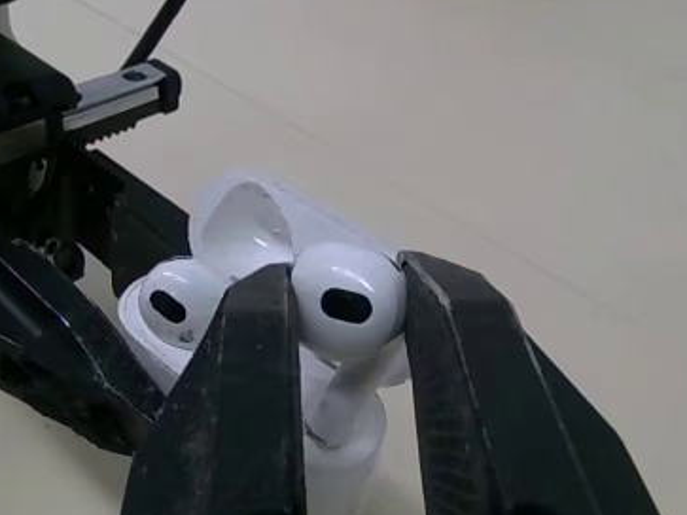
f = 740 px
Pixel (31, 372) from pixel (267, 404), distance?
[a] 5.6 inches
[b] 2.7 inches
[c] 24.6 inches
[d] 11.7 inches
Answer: [b]
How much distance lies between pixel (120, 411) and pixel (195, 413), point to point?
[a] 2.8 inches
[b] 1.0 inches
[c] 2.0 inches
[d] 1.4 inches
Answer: [c]
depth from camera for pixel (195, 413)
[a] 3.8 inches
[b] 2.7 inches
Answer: [b]
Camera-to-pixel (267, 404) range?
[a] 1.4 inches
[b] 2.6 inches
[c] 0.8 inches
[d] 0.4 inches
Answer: [b]
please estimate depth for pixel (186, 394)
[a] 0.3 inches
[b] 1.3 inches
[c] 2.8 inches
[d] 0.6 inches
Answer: [c]
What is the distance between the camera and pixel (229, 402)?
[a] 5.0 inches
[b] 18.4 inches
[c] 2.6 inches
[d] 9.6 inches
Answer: [c]
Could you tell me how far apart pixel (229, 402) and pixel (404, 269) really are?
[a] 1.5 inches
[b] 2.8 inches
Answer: [a]
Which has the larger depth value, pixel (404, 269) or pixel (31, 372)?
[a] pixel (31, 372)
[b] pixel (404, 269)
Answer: [a]
